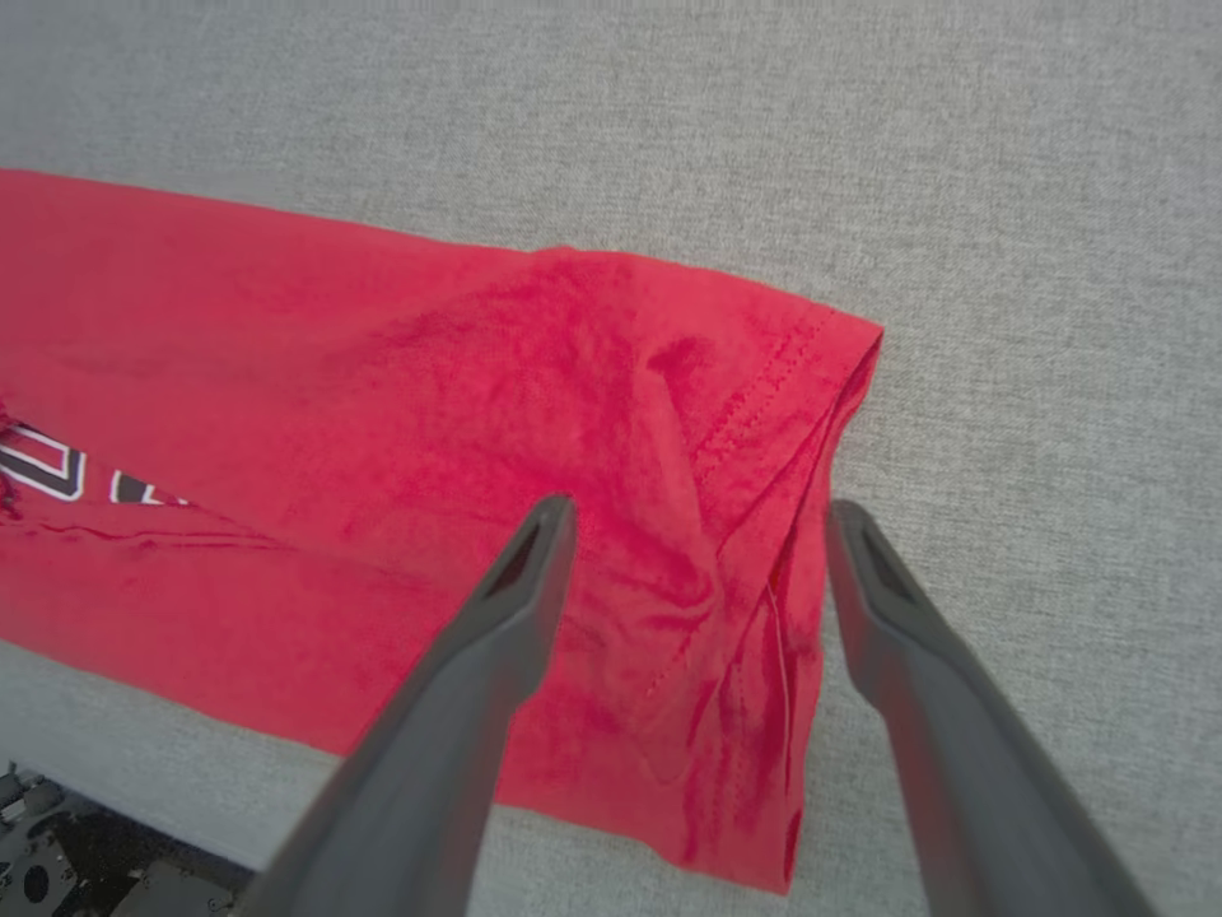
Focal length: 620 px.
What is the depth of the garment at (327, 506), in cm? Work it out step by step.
Actual size ≈ 15.3 cm
Edge pixels: (289, 739), (373, 228)
Size in pixels = √((373 − 289)² + (739 − 228)²) = 518 px
Distance from the camera = focal length × actual size ÷ size in pixels = 620 × 15.3 ÷ 518 = 18.3 cm
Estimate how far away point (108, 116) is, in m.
0.23
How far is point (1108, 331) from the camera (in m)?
0.15
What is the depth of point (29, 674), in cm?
21.1
